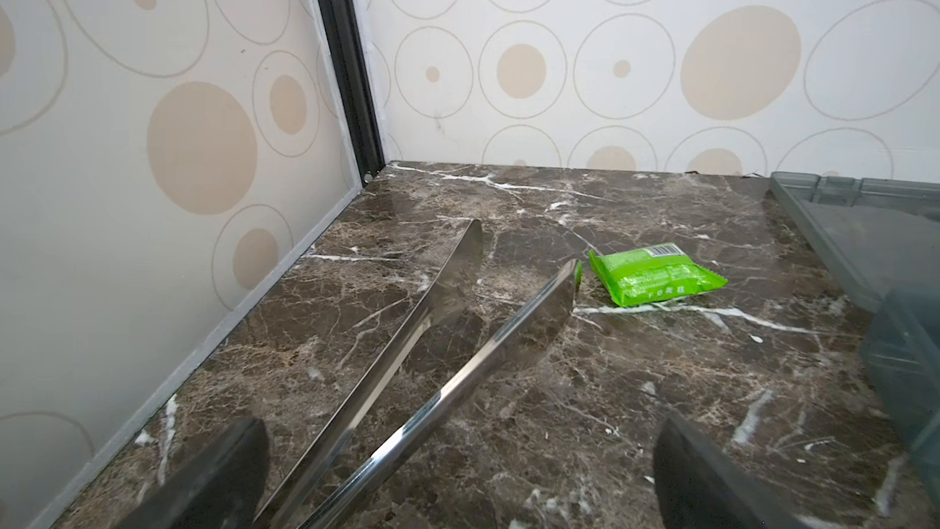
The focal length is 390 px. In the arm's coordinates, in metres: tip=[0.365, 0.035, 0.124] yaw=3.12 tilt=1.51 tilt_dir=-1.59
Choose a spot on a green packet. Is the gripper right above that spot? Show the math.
Green packet: pixel (653, 273)
Spot straight below the gripper: below the image
Offset right in the image ≈ 0.133 m
Offset up in the image ≈ 0.163 m
Image right, in the arm's axes = (cos(yaw), sin(yaw)) = (cos(3.12), sin(3.12)) = (-1.000, 0.022)
Image up, in the arm's axes = (-sin(yaw), cos(yaw)) = (-0.022, -1.000)
Move = offset right × image right + offset up × image up = 0.133 × (-1.000, 0.022) + 0.163 × (-0.022, -1.000) = (-0.137, -0.160) m
New position = tip + move = (0.365, 0.035) + (-0.137, -0.160) = (0.228, -0.125) m
Length of the move = √((-0.137)² + (-0.160)²) = 0.211 m
Lined up (within 0.02 m)? 0.211 ≥ 0.02, so no
